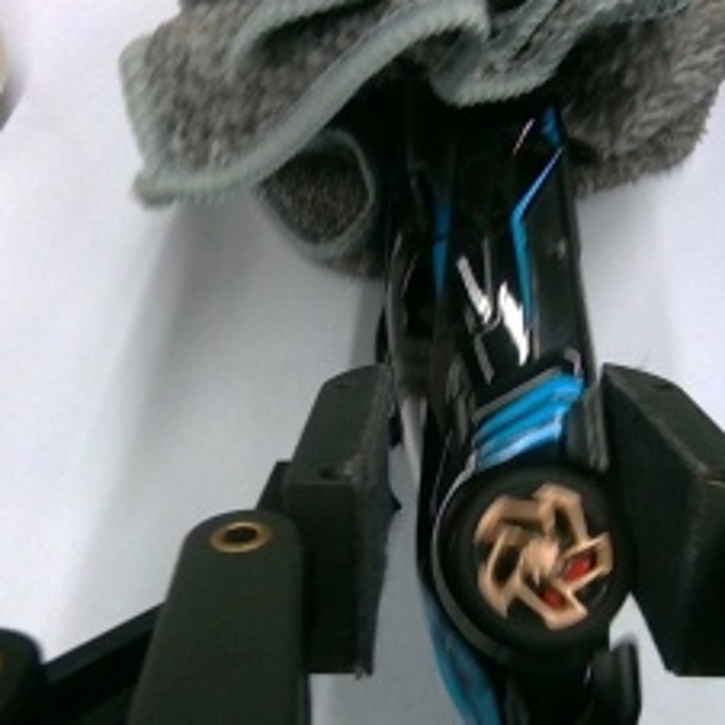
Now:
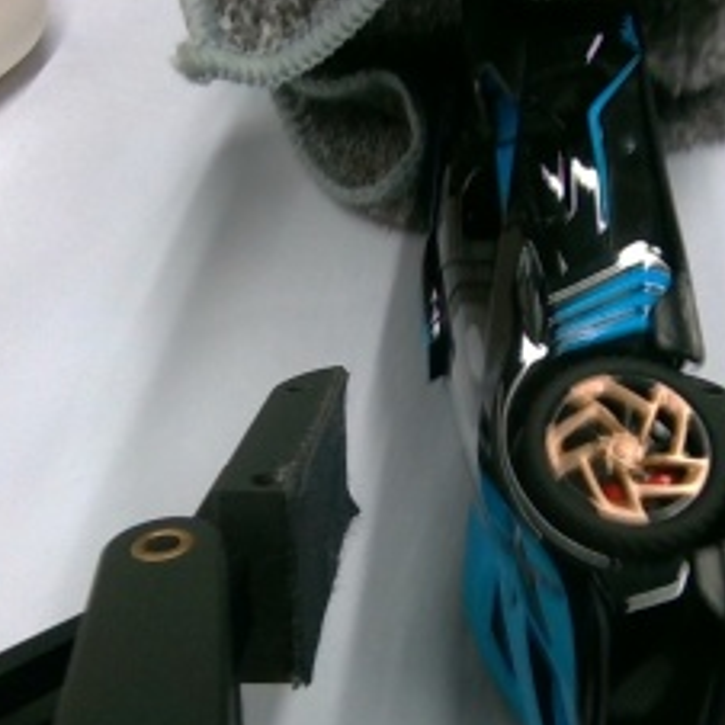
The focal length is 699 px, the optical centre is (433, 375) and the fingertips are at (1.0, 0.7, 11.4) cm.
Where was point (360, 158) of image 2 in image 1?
[322, 207]
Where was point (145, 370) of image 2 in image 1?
[128, 431]
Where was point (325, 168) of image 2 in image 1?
[288, 219]
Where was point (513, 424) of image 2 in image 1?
[444, 536]
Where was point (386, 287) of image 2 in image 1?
[350, 334]
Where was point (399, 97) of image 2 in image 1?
[353, 153]
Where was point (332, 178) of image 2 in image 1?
[295, 230]
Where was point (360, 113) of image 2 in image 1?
[319, 163]
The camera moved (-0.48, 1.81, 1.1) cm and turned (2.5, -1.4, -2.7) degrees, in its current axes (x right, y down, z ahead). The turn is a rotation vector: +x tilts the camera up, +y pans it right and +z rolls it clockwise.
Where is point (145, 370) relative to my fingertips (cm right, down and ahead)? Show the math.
In image 1: (128, 431)
Lens distortion: small
Corrected for the turn = (128, 431) rotated by (-2.5, 1.4, 2.7) degrees = (144, 447)
Disparity in y = 447 - 370 = 77 px
Pixels from centre = 447 - 375 = 72 px
Depth = (focal length * move down - pixels from centre * move ahead) / disparity = (699 * 1.81 - 72 * 1.1) / 77 = (1265.19 - 79.2) / 77 = 1185.99 / 77 = 15.4 cm
Right of the camera = (x - centre x) * depth / focal length = (145 - 433) * 15.4 / 699 = -6.3 cm
Down from the camera = (y - centre y) * depth / focal length = (370 - 375) * 15.4 / 699 = -0.1 cm
From the fingertips = (right, down, depth) - fingertips = (-6.3, -0.1, 15.4) - (1.0, 0.7, 11.4) = (-7.3, -0.8, 4.0) cm
Between the fingers? no
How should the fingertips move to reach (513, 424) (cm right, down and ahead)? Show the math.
In image 1: (444, 536)
Lens distortion: small
Corrected for the turn = (444, 536) rotated by (-2.5, 1.4, 2.7) degrees = (453, 569)
Disparity in y = 569 - 424 = 145 px
Pixels from centre = 569 - 375 = 194 px
Depth = (focal length * move down - pixels from centre * move ahead) / disparity = (699 * 1.81 - 194 * 1.1) / 145 = (1265.19 - 213.4) / 145 = 1051.79 / 145 = 7.3 cm
Right of the camera = (x - centre x) * depth / focal length = (513 - 433) * 7.3 / 699 = 0.8 cm
Down from the camera = (y - centre y) * depth / focal length = (424 - 375) * 7.3 / 699 = 0.5 cm
From the fingertips = (right, down, depth) - fingertips = (0.8, 0.5, 7.3) - (1.0, 0.7, 11.4) = (-0.2, -0.2, -4.1) cm
Between the fingers? maybe
